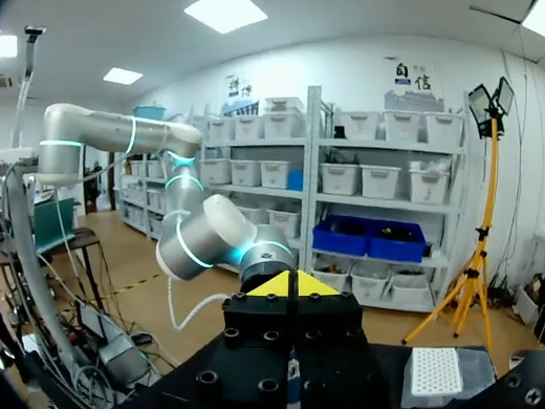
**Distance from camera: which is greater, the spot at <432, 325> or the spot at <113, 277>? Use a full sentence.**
Of the spot at <432, 325> and the spot at <113, 277>, the one farther from the camera is the spot at <113, 277>.

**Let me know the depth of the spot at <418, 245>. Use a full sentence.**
The z-distance from the camera to the spot at <418, 245> is 1.24 m.

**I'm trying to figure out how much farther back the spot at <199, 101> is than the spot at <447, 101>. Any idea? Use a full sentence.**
Compared with the spot at <447, 101>, the spot at <199, 101> is farther from the lens by 1.48 m.

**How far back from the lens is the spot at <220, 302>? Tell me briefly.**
The spot at <220, 302> is at a depth of 1.76 m.

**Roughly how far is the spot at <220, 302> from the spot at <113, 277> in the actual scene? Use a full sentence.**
The vector from the spot at <220, 302> to the spot at <113, 277> has a length of 1.30 m.

